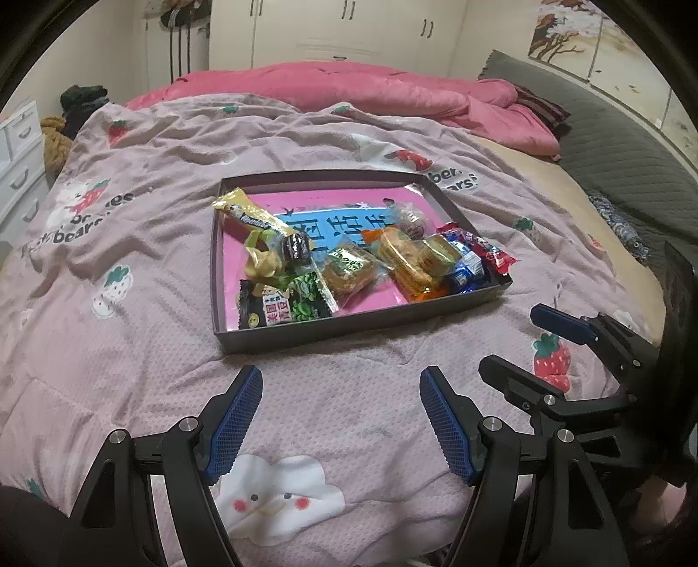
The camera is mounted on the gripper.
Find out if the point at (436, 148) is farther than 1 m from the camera no
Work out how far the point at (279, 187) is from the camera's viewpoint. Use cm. 33.2 cm
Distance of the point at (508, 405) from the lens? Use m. 0.202 m
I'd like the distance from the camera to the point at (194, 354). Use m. 0.186 m
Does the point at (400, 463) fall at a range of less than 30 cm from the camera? yes
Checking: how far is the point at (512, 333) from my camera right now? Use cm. 25.3 cm
